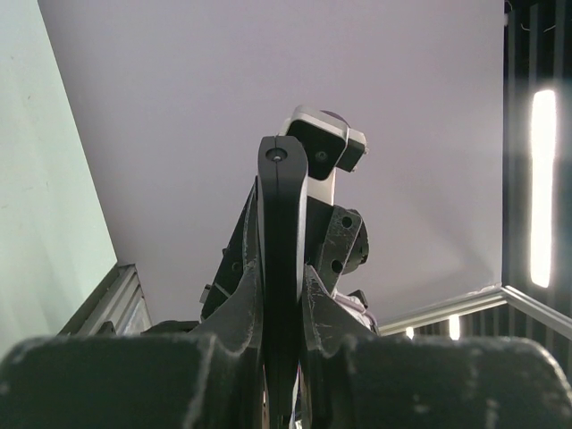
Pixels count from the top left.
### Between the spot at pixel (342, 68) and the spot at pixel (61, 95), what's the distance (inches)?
20.9 inches

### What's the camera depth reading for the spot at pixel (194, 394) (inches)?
1.4 inches

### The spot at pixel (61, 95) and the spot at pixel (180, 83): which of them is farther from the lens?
the spot at pixel (180, 83)

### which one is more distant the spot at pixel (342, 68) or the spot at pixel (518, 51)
the spot at pixel (518, 51)

